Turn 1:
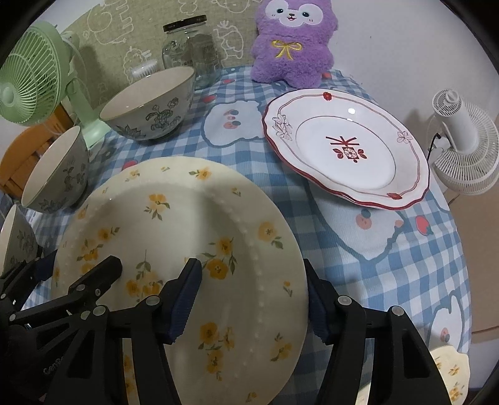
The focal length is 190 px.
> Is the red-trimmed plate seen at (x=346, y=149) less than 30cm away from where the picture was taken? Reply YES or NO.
YES
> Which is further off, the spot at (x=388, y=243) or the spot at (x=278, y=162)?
the spot at (x=278, y=162)
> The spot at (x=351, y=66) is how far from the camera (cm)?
28.9cm
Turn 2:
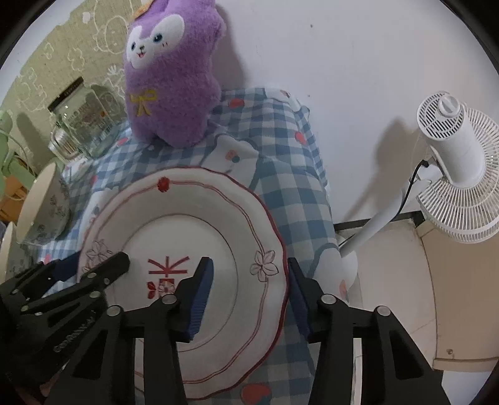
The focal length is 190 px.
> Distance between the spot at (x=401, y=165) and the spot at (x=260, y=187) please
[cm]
55.1cm
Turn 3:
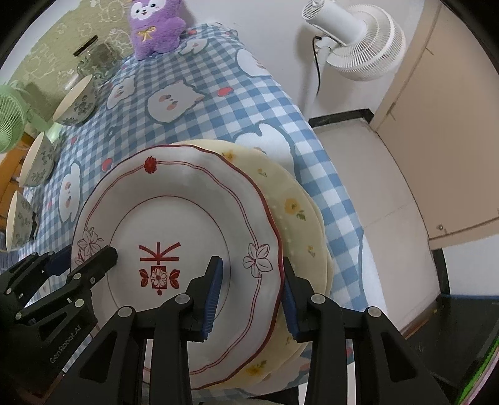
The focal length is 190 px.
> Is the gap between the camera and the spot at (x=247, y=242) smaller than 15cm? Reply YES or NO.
YES
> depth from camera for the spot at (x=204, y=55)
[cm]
25.2cm
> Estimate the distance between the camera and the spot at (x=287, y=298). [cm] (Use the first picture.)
8.7cm
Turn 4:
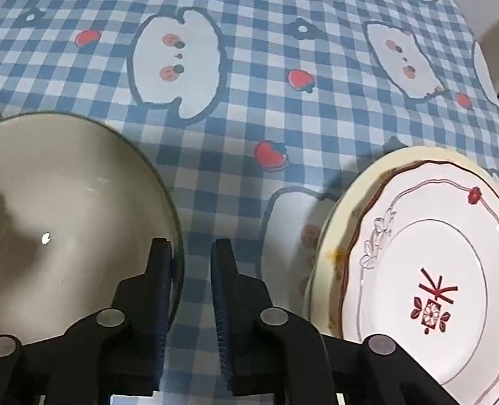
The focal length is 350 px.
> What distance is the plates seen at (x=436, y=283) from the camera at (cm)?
21.1cm
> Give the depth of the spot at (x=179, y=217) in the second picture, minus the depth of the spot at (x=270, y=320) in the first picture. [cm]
7.1cm
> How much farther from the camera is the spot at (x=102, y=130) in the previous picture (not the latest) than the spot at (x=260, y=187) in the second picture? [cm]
7.8cm
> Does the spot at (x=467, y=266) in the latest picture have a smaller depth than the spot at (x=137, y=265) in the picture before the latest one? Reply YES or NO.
NO
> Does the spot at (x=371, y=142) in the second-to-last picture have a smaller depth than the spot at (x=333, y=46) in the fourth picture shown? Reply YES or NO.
NO
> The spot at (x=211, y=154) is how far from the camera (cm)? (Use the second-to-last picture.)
13.1cm
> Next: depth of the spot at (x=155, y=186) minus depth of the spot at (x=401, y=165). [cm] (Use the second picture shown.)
-28.2cm
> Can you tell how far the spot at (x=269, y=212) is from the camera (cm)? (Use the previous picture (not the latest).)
11.4cm
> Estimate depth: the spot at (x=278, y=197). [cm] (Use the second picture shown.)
15.0cm
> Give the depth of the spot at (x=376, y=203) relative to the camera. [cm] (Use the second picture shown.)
64.6cm
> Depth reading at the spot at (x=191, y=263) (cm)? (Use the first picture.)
10.8cm
